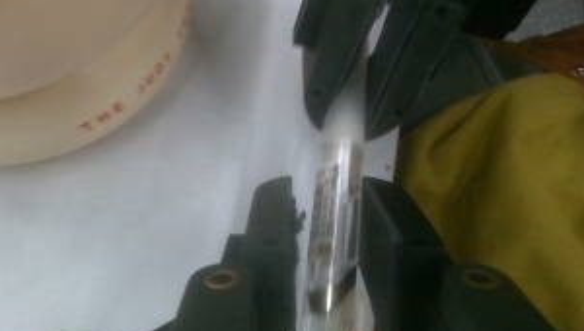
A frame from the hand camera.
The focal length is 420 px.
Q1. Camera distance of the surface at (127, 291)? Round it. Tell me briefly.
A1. Measured from the camera, the surface at (127, 291) is 12 centimeters away.

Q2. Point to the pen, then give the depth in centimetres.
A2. (331, 236), 9 centimeters

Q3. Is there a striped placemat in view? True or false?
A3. False.

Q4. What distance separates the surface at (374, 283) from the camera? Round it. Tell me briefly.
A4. The surface at (374, 283) is at a depth of 8 centimeters.

